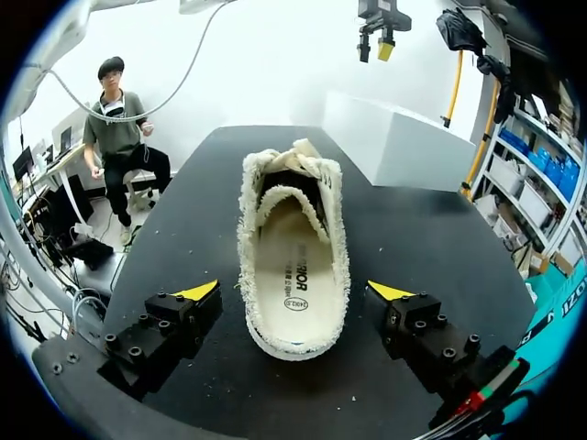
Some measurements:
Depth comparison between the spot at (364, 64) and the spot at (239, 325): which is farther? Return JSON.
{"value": "spot at (364, 64)"}

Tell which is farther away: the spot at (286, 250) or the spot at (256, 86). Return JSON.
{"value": "spot at (256, 86)"}

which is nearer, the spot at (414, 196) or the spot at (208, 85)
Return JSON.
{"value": "spot at (414, 196)"}

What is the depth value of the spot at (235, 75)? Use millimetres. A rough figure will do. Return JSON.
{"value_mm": 1060}

